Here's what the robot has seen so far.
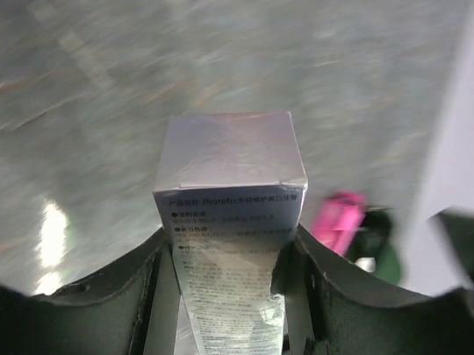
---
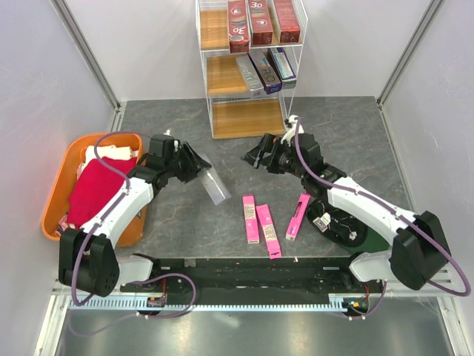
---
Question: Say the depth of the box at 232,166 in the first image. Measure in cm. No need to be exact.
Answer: 10

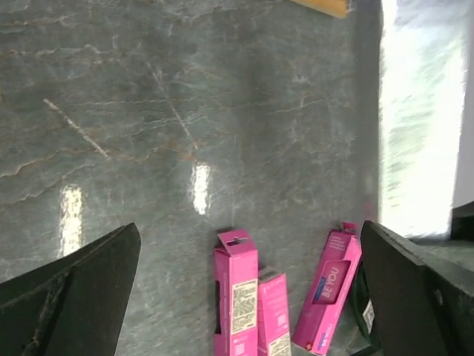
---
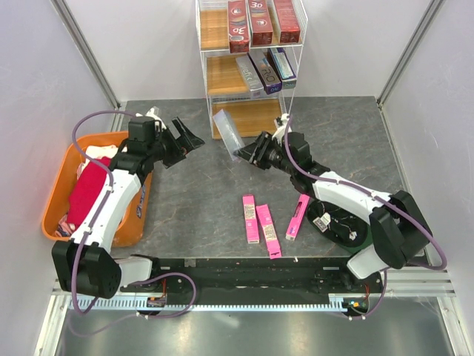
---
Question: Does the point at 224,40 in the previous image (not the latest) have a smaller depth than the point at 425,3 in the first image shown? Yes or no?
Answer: Yes.

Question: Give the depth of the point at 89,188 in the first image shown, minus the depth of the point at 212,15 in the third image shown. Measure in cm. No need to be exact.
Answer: -14

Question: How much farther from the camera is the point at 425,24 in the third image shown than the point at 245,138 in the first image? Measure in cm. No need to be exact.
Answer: 7

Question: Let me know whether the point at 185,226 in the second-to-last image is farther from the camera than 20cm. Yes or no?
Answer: Yes.

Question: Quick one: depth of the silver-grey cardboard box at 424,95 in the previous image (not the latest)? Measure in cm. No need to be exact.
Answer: 19

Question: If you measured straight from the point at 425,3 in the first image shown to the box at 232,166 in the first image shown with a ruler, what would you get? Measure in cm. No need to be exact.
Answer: 61

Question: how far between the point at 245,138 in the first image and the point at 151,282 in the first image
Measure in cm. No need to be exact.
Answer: 5

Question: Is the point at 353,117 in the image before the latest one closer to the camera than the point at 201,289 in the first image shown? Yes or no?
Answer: No.

